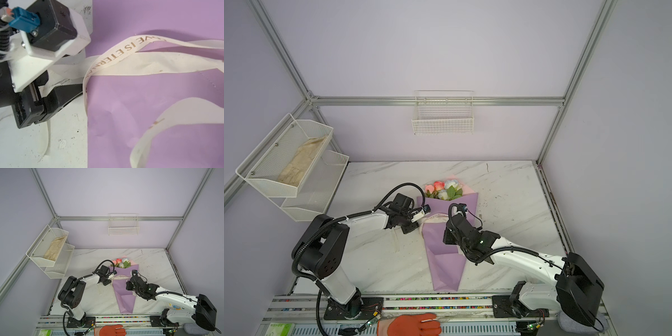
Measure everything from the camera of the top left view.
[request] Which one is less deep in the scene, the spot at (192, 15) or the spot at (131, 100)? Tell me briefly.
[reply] the spot at (192, 15)
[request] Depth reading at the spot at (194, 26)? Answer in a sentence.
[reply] I'd estimate 17.4 centimetres.
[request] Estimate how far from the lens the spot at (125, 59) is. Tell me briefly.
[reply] About 21.1 centimetres.
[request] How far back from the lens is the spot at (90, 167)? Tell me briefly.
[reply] Close to 24.2 centimetres.
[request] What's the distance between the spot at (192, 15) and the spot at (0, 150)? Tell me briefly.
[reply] ~40.7 centimetres
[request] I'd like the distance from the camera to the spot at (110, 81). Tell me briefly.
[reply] Approximately 23.0 centimetres.
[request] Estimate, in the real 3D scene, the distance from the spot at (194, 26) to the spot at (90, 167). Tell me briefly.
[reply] Estimated: 20.7 centimetres.
